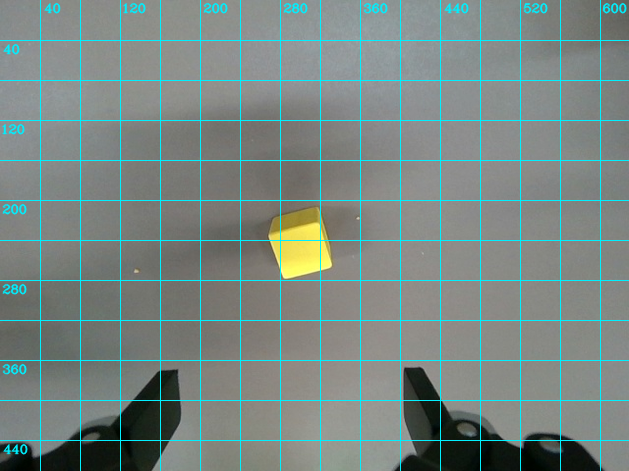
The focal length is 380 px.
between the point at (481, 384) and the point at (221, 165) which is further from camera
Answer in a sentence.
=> The point at (481, 384) is the farther one.
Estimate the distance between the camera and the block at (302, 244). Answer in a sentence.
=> The block at (302, 244) sits about 353 mm away.
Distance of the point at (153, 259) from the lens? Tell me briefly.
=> Approximately 413 mm.
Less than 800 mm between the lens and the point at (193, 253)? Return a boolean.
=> True
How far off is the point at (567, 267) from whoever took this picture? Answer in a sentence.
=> It's roughly 414 mm from the lens.
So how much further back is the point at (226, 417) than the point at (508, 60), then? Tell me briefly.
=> 164 mm farther.
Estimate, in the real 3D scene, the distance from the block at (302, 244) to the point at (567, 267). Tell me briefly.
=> Approximately 297 mm.
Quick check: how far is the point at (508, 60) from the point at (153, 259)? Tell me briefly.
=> Roughly 402 mm in a straight line.
